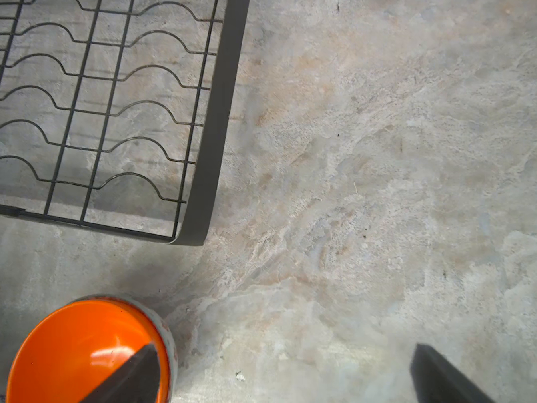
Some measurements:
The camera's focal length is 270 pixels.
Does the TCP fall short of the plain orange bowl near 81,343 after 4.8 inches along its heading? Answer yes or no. No
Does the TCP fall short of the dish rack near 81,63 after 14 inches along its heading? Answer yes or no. No
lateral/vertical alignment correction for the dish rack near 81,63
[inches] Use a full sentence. The in-plane displacement between the gripper axis and the dish rack near 81,63 amounts to 8.8 inches left and 3.4 inches up.
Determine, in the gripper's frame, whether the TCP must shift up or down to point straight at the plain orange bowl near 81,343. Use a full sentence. To aim directly at the plain orange bowl near 81,343, the end effector must shift, in its own frame, down.
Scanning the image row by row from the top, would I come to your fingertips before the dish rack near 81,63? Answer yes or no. No.
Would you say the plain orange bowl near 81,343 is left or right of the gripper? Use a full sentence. For alignment with the plain orange bowl near 81,343, the direction of travel is left.
